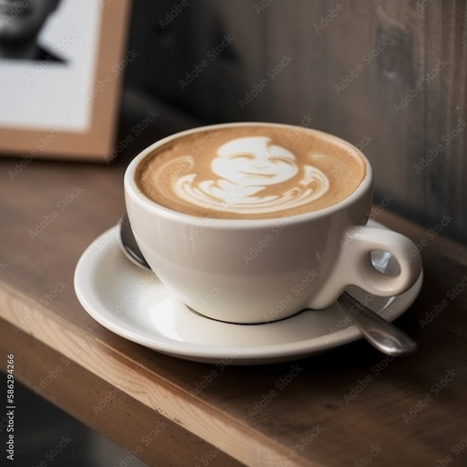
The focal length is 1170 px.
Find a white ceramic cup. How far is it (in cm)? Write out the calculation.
Pixel: (276, 262)
Endpoints: (136, 239), (421, 262)
Span in the image = √((421 - 136)² + (262 - 239)²) = 286 px
Real span ≈ 12.3 cm
Depth = focal length × real span / span in the image = 1170 × 12.3 / 286 = 50.3 cm
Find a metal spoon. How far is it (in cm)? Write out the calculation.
Pixel: (349, 305)
Endpoints: (118, 237), (414, 343)
Span in the image = √((414 - 118)² + (343 - 237)²) = 314 px
Real span ≈ 13.6 cm
Depth = focal length × real span / span in the image = 1170 × 13.6 / 314 = 50.7 cm
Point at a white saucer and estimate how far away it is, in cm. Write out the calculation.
Pixel: (198, 329)
Endpoints: (76, 294), (399, 315)
Span in the image = √((399 - 76)² + (315 - 294)²) = 324 px
Real span ≈ 14.6 cm
Depth = focal length × real span / span in the image = 1170 × 14.6 / 324 = 52.7 cm
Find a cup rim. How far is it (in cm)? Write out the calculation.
Pixel: (241, 222)
Endpoints: (123, 183), (371, 183)
Span in the image = 371 - 123 = 248 px
Real span ≈ 10.8 cm
Depth = focal length × real span / span in the image = 1170 × 10.8 / 248 = 51.0 cm
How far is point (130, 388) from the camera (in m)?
0.518
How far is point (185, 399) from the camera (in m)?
0.504
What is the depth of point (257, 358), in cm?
49.5
